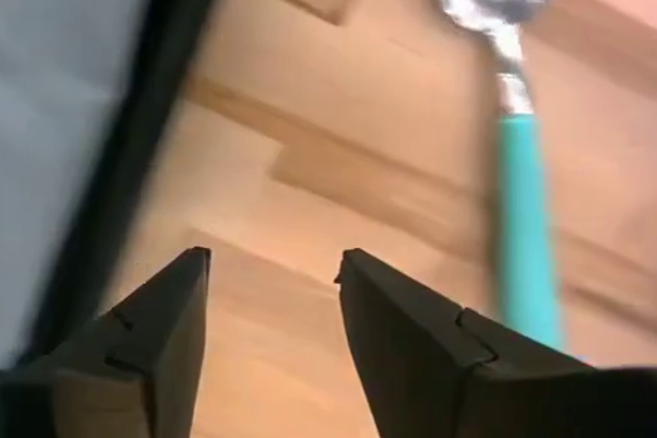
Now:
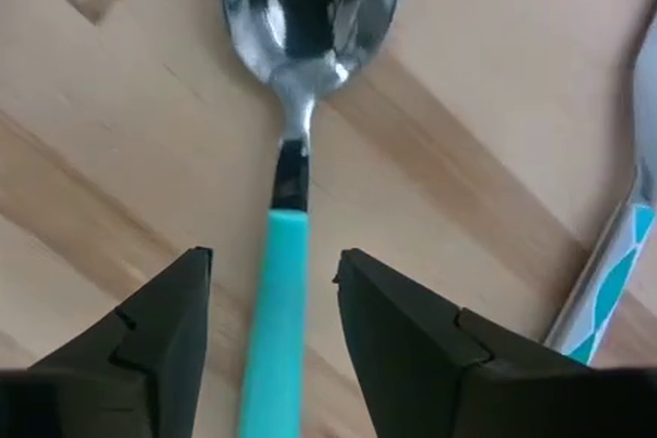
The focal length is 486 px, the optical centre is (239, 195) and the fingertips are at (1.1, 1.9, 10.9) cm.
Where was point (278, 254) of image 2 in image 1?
[512, 150]
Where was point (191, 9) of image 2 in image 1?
out of view
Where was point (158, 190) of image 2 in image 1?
[404, 132]
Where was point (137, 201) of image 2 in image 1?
[390, 145]
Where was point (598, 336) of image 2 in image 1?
out of view
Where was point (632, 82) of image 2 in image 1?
out of view
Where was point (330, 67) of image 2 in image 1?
[523, 2]
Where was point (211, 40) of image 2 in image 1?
[425, 15]
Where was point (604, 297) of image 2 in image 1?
out of view
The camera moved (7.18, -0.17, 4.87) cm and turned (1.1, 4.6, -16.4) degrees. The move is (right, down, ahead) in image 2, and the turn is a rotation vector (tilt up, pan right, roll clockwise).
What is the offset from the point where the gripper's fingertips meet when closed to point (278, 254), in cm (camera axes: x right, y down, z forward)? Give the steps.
Same point in image 1: (512, 150)
Lens distortion: small
With the camera's turn undone = (512, 150) rotated by (-1.1, -4.6, 16.4) degrees = (463, 231)
Shift in x = 463 − 278 = 185 px
Pixels from centre = 463 − 239 = 224 px
Depth = (focal length × move right − pixels from centre × move ahead) ÷ shift = (486 × 7.18 − 224 × 4.87) ÷ 185 = (3489.48 − 1090.88) ÷ 185 = 2398.6 ÷ 185 = 13.0 cm
Right of the camera = (x − centre x) × depth ÷ focal length = (278 − 239) × 13.0 ÷ 486 = 1.0 cm
Down from the camera = (y − centre y) × depth ÷ focal length = (254 − 195) × 13.0 ÷ 486 = 1.6 cm
Offset = (right, down, depth) − fingertips = (1.0, 1.6, 13.0) − (1.1, 1.9, 10.9) = (-0.1, -0.3, 2.1) cm
If I closed now, would that point be between the fingertips? no
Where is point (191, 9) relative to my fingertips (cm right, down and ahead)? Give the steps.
Same point in image 1: out of view, so can't triangulate
Estimated depth ≈ 12.0 cm
Right of the camera = (x − centre x) × depth ÷ focal length = (191 − 239) × 12.0 ÷ 486 = -1.2 cm
Down from the camera = (y − centre y) × depth ÷ focal length = (9 − 195) × 12.0 ÷ 486 = -4.6 cm
Offset = (right, down, depth) − fingertips = (-1.2, -4.6, 12.0) − (1.1, 1.9, 10.9) = (-2.3, -6.5, 1.1) cm
If I closed now, would that point be between the fingertips? no
